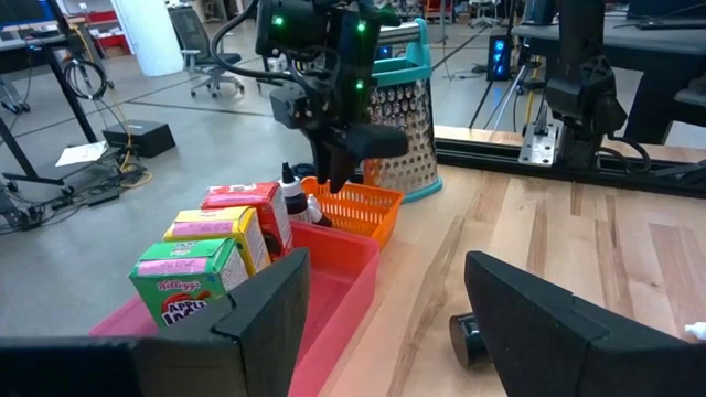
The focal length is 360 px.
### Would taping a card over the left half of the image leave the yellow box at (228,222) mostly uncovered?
No.

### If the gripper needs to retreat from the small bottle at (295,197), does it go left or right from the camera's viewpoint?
Right.

